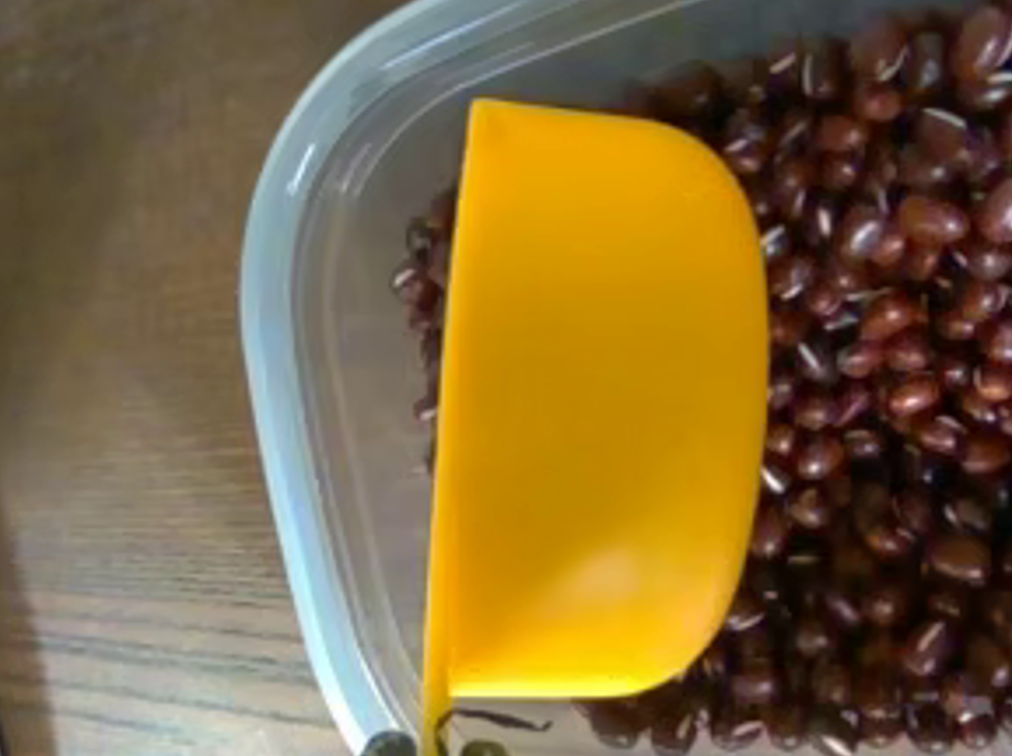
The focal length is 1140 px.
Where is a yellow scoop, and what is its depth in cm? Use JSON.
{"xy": [604, 404], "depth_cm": 10.2}
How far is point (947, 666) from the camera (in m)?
0.142
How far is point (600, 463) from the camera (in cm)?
10.1
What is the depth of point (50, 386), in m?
0.300
